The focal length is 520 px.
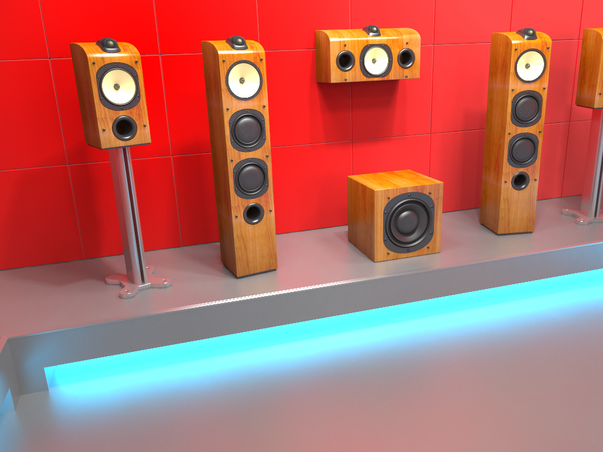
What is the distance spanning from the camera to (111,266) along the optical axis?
2.62 m

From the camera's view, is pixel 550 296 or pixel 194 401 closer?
pixel 194 401

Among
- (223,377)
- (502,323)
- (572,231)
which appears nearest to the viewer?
(223,377)

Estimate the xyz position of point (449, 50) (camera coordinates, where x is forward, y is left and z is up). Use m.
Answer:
(2.98, -0.85, 1.00)

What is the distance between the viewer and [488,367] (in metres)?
2.07

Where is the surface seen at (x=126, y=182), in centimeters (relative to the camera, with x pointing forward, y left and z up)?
(218, 73, 18)

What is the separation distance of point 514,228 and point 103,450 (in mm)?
2228

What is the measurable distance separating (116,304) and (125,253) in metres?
0.26

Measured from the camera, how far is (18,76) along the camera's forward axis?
2.41m

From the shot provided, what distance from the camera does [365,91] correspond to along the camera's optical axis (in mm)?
2909

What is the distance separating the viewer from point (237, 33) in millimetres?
2630

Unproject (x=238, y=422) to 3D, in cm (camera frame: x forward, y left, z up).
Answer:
(181, 22, -68)

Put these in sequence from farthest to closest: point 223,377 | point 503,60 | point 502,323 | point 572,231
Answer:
point 572,231 → point 503,60 → point 502,323 → point 223,377

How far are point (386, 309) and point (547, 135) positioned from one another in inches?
66.7

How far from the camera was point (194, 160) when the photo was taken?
9.00 ft

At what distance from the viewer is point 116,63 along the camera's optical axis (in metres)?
2.02

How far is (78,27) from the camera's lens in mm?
2424

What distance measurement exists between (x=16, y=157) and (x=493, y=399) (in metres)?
2.35

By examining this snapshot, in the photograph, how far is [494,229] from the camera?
285 centimetres

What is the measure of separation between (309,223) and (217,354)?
3.44ft

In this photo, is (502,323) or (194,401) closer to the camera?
(194,401)

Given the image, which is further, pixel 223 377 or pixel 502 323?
pixel 502 323

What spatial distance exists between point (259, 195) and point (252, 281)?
0.39 metres
